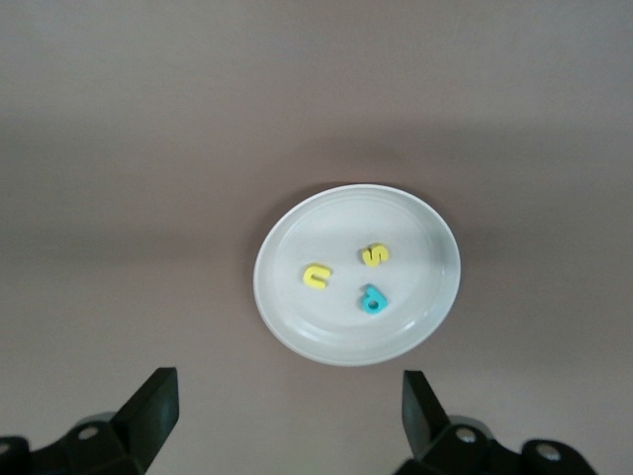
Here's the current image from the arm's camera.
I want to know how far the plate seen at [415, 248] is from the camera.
That's 37.5 centimetres.
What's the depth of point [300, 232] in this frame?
Close to 36.1 centimetres.
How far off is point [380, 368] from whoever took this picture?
44.0 centimetres, roughly.
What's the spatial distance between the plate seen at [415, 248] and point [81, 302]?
They're about 34.6 centimetres apart.
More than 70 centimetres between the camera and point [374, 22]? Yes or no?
no
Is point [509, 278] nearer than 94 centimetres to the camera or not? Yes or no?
yes
